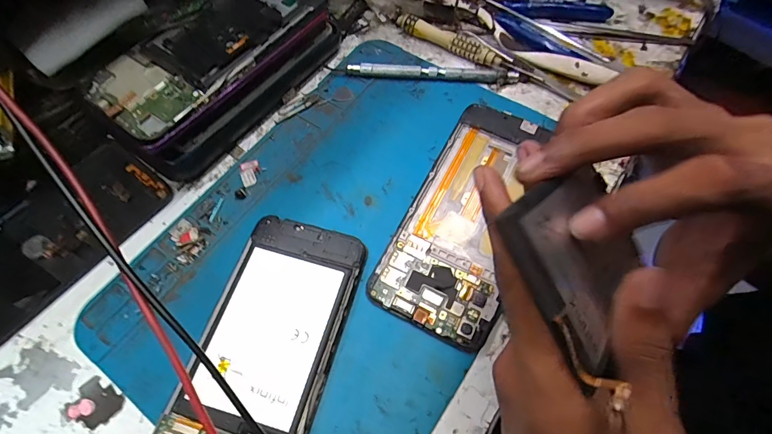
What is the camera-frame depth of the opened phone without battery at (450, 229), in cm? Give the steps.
Edge pixels: (528, 121), (418, 327)
Actual span across the line of sight ≈ 14.9 cm
Span in the image = sqrt((528 - 418)^2 + (327 - 121)^2) = 234 px
Focal length ≈ 380 px
Depth = focal length * actual span / span in the image = 380 * 14.9 / 234 = 24.2 cm
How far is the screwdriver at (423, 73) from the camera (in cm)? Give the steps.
Edge pixels: (342, 69), (525, 78)
Actual span across the line of sight ≈ 14.1 cm
Span in the image = sqrt((525 - 342)^2 + (78 - 69)^2) = 183 px
Depth = focal length * actual span / span in the image = 380 * 14.1 / 183 = 29.3 cm
